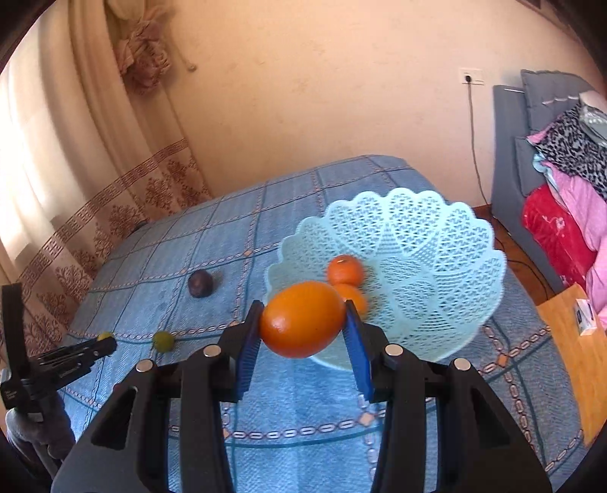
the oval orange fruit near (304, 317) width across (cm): 4.1
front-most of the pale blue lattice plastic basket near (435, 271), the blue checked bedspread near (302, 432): blue checked bedspread
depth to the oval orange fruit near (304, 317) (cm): 9.9
